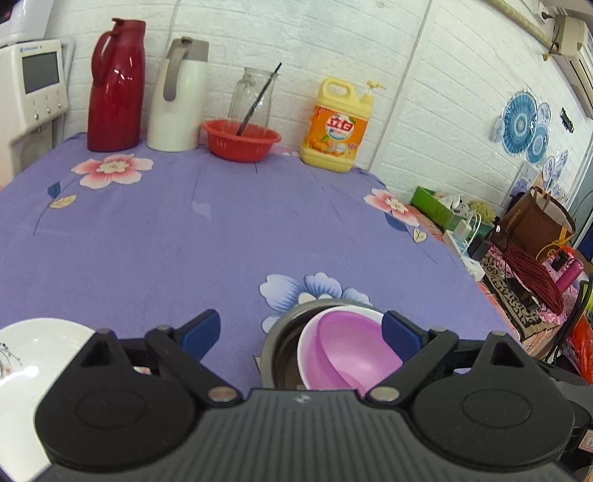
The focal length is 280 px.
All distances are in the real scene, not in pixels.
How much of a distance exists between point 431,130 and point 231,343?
2.992ft

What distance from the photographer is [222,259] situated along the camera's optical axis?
0.303 metres

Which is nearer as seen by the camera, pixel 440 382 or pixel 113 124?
pixel 440 382

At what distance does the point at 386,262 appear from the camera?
15.76 inches

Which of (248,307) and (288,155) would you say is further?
(288,155)

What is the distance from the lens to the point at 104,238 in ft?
0.863

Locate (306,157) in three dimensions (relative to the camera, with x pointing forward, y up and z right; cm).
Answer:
(68.2, 22.7, 0.1)

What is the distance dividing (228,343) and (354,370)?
11.2 centimetres

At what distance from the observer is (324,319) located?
19.9 cm

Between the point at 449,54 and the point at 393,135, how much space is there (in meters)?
0.366

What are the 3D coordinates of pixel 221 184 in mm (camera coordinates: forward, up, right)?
(456, 106, -147)

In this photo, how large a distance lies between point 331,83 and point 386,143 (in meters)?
0.296

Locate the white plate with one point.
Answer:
(25,366)

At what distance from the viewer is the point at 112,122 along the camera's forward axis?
43.7cm

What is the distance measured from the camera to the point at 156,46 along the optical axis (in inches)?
18.89

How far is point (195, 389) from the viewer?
59 mm

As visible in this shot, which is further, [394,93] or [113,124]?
[394,93]

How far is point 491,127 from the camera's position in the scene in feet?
2.803
